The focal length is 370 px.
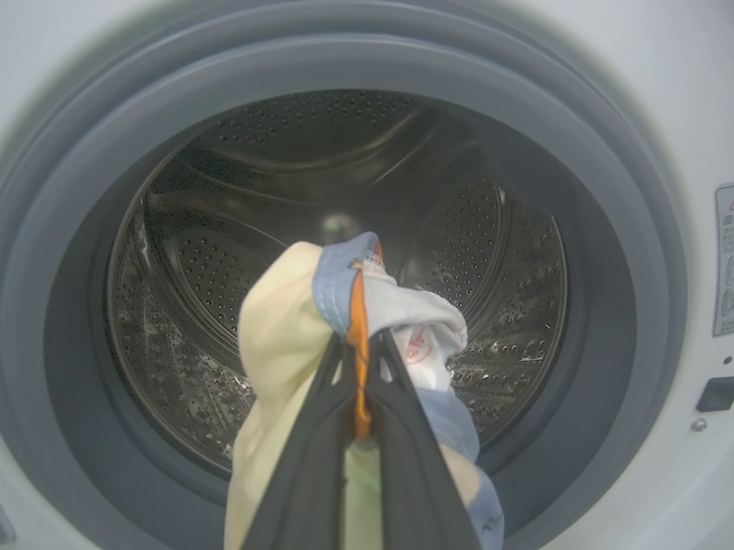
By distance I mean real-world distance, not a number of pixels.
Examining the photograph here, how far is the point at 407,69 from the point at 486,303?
473 millimetres

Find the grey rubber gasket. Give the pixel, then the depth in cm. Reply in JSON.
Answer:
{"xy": [74, 190], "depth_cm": 13.1}

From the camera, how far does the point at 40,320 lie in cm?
14.7

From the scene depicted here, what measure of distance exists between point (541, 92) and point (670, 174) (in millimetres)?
70

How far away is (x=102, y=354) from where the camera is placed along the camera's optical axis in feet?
0.718

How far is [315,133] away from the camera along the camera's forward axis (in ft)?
1.415

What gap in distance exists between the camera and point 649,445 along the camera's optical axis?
208 mm

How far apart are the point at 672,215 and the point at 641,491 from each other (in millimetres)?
179

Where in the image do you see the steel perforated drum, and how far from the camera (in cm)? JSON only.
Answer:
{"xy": [226, 267], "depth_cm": 50.1}

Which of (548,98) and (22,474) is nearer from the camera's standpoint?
(548,98)

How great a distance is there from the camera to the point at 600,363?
19.9 cm

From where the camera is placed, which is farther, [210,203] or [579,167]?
[210,203]

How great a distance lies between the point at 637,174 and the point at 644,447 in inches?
6.46

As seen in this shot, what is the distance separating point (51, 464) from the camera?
0.562ft

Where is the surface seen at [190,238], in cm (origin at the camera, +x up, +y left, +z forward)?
(4.6, 22.7, 48.7)

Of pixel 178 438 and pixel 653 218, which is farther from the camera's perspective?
pixel 178 438

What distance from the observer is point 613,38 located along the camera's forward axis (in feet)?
0.428

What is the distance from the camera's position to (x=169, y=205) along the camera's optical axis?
1.541 feet

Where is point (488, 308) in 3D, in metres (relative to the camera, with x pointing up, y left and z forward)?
(-0.050, -0.180, 0.549)
